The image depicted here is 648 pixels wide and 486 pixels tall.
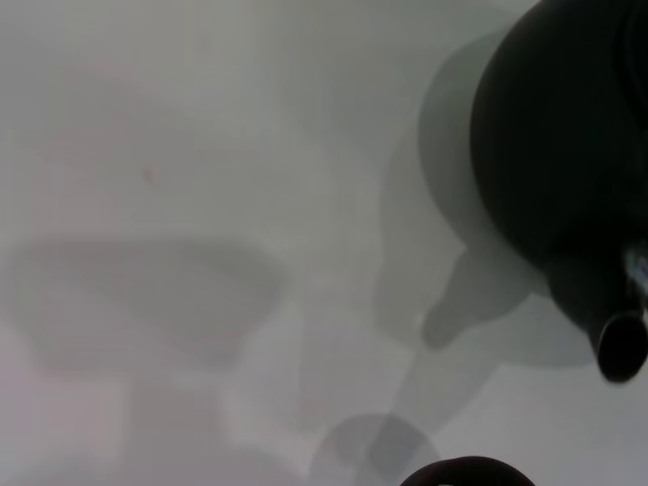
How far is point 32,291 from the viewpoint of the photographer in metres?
0.24

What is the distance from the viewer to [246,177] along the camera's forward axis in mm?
266

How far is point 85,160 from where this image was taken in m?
0.26

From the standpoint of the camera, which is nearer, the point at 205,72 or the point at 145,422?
the point at 145,422

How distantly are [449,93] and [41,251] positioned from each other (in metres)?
0.19

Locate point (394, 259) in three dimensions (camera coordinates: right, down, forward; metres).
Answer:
(0.033, 0.006, 0.261)

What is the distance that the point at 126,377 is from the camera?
0.769 ft

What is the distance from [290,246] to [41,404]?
111 millimetres

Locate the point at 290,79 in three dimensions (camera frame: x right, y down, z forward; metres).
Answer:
(-0.012, -0.077, 0.285)

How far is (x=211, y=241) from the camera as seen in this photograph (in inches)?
10.05

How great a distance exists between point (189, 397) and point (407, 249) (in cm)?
10.7

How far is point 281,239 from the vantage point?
0.849 ft

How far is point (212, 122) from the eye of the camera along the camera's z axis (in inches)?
10.76

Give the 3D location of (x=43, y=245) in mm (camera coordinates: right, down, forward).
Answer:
(-109, 0, 248)

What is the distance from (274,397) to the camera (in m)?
0.24

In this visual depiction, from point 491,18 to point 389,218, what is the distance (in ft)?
0.39

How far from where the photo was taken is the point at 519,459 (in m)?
0.24

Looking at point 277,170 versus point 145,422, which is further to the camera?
point 277,170

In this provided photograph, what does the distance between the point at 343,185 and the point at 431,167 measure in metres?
0.04

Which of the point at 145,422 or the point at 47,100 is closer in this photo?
the point at 145,422

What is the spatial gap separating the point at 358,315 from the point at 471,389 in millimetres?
53
